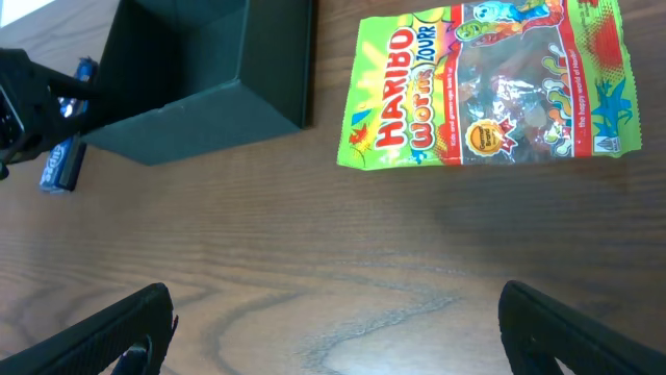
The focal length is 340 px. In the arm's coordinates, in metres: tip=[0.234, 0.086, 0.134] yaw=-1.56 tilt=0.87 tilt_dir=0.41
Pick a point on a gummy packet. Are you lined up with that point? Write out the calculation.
Gummy packet: pixel (493, 83)
Spot straight below the gripper: (422, 310)
Gap right in the image ~ 0.063 m
Gap up in the image ~ 0.141 m
Image right, in the arm's axes = (cos(yaw), sin(yaw)) = (cos(-1.56), sin(-1.56)) = (0.011, -1.000)
Image up, in the arm's axes = (-sin(yaw), cos(yaw)) = (1.000, 0.011)
Move = gap right * image right + gap up * image up = 0.063 * (0.011, -1.000) + 0.141 * (1.000, 0.011) = (0.142, -0.061) m
Target = tip + move = (0.234, 0.086) + (0.142, -0.061) = (0.376, 0.025) m
Length of the move = sqrt(0.142**2 + (-0.061)**2) = 0.155 m
Lined up (within 0.02 m)? 0.155 >= 0.02, so no
